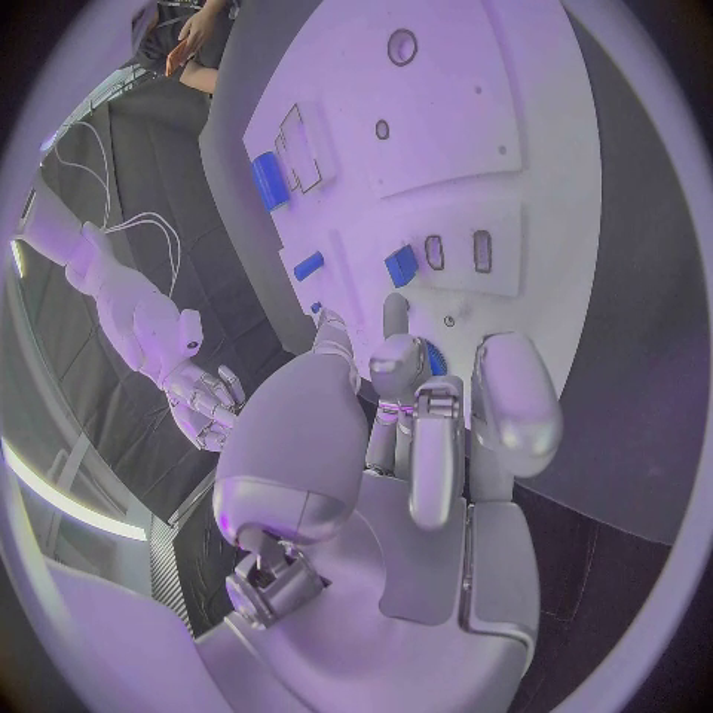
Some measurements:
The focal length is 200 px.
Along the camera's viewing axis, pixel (447,260) is 136 mm out.
From the viewpoint of this photo, pixel (437,355) is 198 mm away.
From pixel (361,275) to pixel (262,244) it is 288 mm.
Pixel (361,275) appears at a camera distance of 220 mm.
